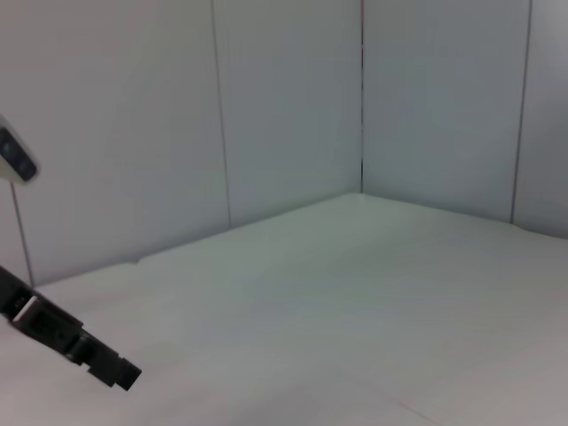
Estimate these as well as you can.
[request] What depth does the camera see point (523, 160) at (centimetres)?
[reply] Roughly 89.4 centimetres.
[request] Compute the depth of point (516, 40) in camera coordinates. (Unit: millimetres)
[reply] The depth is 854 millimetres.
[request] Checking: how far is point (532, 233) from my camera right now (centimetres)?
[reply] Maybe 88.8 centimetres.
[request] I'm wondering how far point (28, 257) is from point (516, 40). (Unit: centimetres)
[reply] Approximately 80.4 centimetres.
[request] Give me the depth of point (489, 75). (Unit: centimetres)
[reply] Roughly 89.9 centimetres.
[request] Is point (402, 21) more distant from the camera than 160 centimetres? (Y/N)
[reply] N
